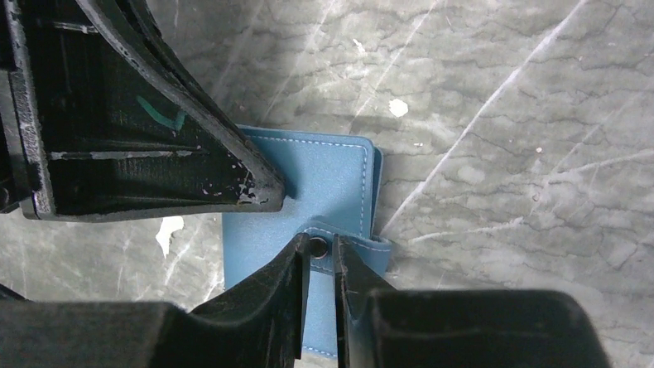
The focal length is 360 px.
Operator: The wallet: still ahead of the fingertips after they advance 4 centimetres in the direction they face?
Robot: No.
Operator: Can you confirm the jaws are lined up with the wallet to within 1 centimetre?
Robot: No.
